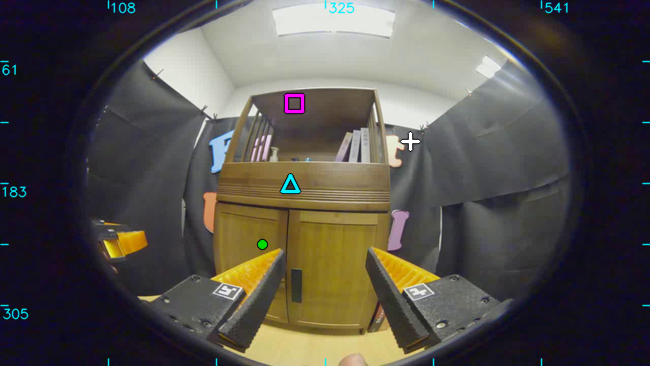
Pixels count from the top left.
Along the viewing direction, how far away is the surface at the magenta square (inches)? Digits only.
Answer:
28.7
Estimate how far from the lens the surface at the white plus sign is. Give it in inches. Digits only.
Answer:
47.0
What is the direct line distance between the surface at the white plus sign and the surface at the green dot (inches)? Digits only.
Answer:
52.7
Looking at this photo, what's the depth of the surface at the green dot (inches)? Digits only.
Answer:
16.8
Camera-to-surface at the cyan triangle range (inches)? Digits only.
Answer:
17.3
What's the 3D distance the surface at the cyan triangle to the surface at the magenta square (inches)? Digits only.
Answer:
22.3
